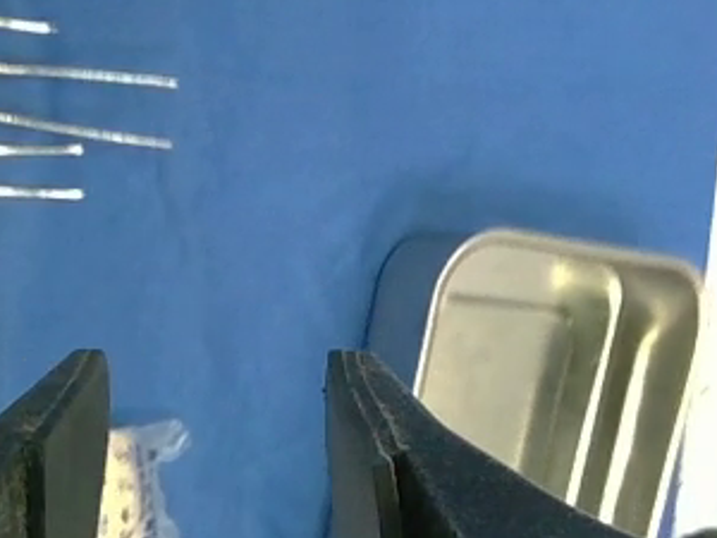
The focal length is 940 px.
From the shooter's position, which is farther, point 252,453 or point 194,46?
point 252,453

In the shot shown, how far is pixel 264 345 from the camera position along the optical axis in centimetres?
35.8

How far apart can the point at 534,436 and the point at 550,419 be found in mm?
12

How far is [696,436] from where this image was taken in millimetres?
532

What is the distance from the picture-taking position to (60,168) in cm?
29.8

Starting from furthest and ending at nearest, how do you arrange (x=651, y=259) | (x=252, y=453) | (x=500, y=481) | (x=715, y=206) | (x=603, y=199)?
(x=715, y=206), (x=603, y=199), (x=651, y=259), (x=252, y=453), (x=500, y=481)

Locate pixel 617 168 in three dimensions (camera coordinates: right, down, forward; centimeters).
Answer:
(11.9, -4.7, 44.8)

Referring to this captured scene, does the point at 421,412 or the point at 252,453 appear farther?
the point at 252,453

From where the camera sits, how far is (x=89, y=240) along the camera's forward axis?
1.012ft

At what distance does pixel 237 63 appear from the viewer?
0.328 meters

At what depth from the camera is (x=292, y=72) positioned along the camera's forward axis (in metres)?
0.342

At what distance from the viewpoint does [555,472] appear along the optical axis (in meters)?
0.466

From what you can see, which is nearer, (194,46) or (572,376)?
(194,46)

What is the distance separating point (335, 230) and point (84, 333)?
0.106 metres

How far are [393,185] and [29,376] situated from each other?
159 millimetres

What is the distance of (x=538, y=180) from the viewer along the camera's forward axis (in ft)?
1.386

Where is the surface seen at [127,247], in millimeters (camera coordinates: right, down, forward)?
(-79, -7, 317)

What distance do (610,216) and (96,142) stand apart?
25.2 centimetres

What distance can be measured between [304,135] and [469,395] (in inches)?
5.77

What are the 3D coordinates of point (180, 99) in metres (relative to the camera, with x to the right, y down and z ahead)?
(-0.061, -0.058, 0.319)

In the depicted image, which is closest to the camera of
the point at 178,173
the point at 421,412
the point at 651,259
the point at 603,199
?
the point at 421,412

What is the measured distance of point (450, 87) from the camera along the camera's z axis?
15.17 inches

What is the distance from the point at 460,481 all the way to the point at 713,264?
45.4cm
